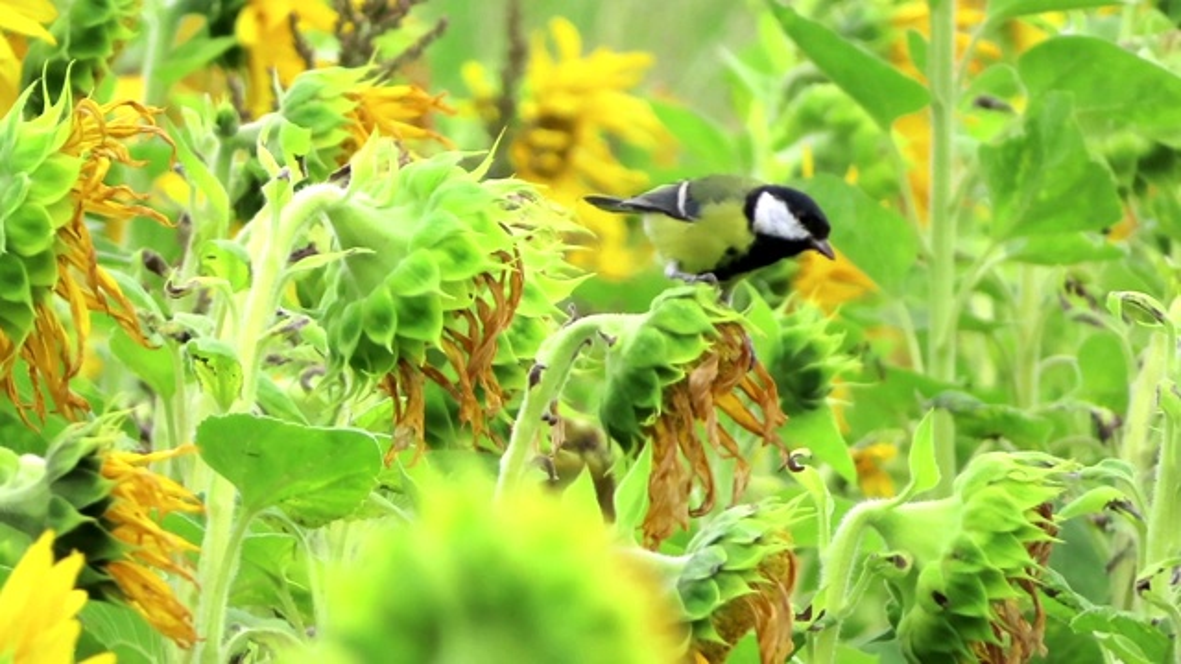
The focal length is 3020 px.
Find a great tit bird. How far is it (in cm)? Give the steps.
Pixel: (724, 225)
Edges: (585, 200), (829, 229)
Apparent size = √((829 - 585)² + (229 - 200)²) = 246 px
Real size ≈ 15.1 cm
Distance = focal length · real size / apparent size = 3020 · 15.1 / 246 = 185.4 cm
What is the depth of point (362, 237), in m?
1.182
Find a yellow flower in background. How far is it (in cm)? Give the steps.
Pixel: (585, 137)
Edges: (563, 19), (615, 277)
Apparent size = √((615 - 563)² + (277 - 19)²) = 263 px
Real size ≈ 18.1 cm
Distance = focal length · real size / apparent size = 3020 · 18.1 / 263 = 207.8 cm
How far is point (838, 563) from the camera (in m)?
1.186
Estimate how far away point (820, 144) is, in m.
2.020
